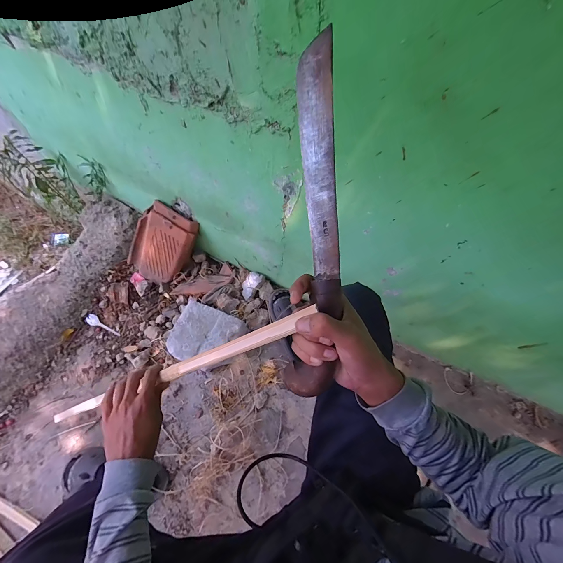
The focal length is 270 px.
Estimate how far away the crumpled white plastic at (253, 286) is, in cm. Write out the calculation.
Endpoints: (262, 274), (244, 299)
True span ≈ 11.6 cm
Span in the image = √((262 − 244)² + (299 − 274)²) = 31 px
Depth = focal length × true span ÷ span in the image = 270 × 11.6 ÷ 31 = 101.0 cm
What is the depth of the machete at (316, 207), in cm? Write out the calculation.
Endpoints: (328, 25), (309, 396)
True span ≈ 42.3 cm
Span in the image = √((328 − 309)² + (396 − 25)²) = 371 px
Depth = focal length × true span ÷ span in the image = 270 × 42.3 ÷ 371 = 30.8 cm
